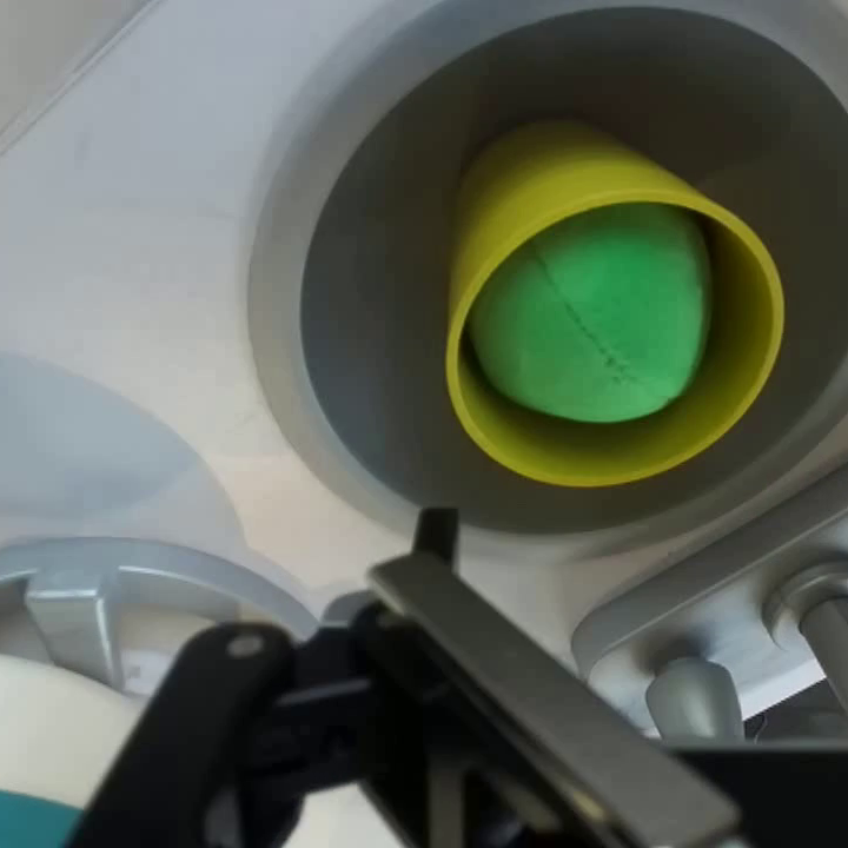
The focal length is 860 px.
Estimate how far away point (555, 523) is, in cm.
25.0
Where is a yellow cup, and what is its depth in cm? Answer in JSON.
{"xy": [552, 172], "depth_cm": 17.3}
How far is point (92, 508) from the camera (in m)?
0.22
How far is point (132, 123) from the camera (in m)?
0.17
